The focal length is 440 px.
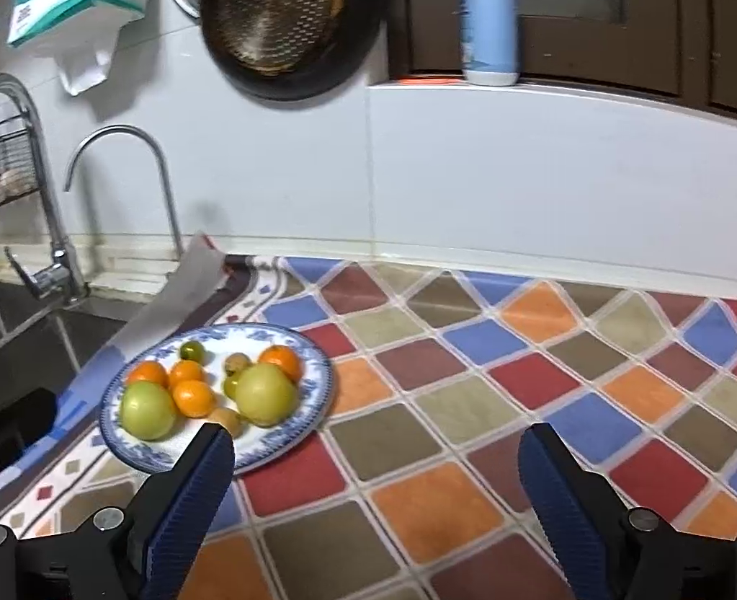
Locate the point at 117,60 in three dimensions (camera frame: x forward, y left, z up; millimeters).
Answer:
(508, 371, 351)

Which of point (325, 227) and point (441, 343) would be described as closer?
point (441, 343)

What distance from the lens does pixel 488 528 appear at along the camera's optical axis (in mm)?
250

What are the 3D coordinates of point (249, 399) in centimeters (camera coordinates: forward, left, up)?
(32.6, 9.1, -7.5)

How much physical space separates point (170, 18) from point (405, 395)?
548mm

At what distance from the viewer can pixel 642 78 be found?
1.328 ft

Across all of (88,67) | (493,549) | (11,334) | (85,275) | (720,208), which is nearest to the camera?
(493,549)

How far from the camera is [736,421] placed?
0.291 metres

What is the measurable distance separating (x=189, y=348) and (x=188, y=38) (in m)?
0.394

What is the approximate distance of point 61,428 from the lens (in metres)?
0.356

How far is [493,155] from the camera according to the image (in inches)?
17.55

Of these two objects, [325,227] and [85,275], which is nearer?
[325,227]

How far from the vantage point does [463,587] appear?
0.703ft

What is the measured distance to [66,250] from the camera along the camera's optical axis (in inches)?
23.07

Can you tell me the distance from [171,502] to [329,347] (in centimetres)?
36.6

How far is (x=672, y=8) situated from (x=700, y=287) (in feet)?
1.118

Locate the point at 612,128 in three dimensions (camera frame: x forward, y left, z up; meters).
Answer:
(0.390, -0.255, 0.181)

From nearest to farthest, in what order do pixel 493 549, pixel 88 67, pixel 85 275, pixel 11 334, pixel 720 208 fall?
1. pixel 493 549
2. pixel 720 208
3. pixel 88 67
4. pixel 11 334
5. pixel 85 275

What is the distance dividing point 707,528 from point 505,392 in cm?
21.1

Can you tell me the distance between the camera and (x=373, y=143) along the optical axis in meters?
0.478

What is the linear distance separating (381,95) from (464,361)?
0.293m

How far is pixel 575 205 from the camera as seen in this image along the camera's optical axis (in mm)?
443

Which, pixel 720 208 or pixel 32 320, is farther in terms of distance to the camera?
pixel 32 320
